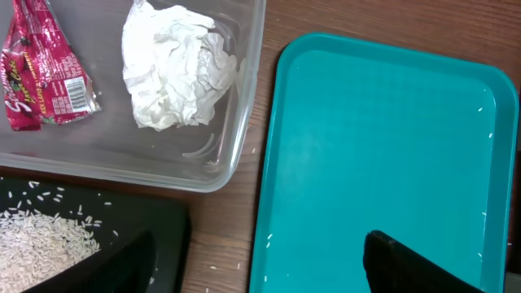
From the tips of the fingers, how far forward along the approach axis is the red wrapper located at (50, 98)?
Options: 288mm | 171mm | 816mm | 485mm
-> 171mm
How far ahead of the fingertips, in the direction they point, is the teal tray located at (391, 147)?
Options: 903mm | 207mm | 432mm | 99mm
-> 207mm
which direction should the robot hand go, and how much, to face the red wrapper located at (50, 98) straight on
Options: 199mm right / 5mm up | 199mm left / 5mm up
-> 199mm left / 5mm up
Estimate the left/right move needed to align the gripper with the teal tray located at (391, 147).
Options: 154mm right | 154mm left
-> 154mm right
